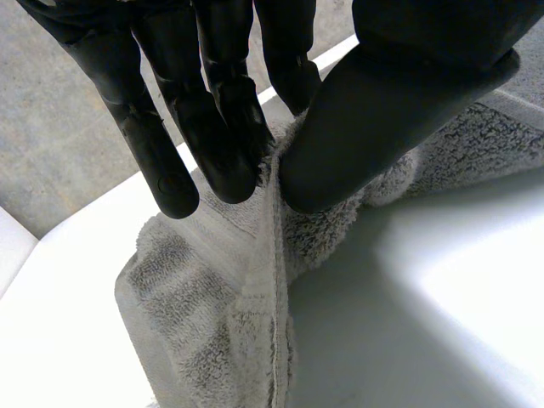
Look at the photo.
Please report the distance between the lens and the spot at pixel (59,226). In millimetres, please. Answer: roughly 640 millimetres
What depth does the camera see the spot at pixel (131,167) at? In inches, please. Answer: roughly 26.5 inches
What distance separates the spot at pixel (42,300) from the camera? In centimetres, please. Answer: roughly 41.2 centimetres
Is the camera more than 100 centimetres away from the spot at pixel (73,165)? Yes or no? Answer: no
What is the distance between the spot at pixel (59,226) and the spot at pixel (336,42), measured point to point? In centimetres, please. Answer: roughly 68.3 centimetres
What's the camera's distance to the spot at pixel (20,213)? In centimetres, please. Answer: roughly 63.6 centimetres
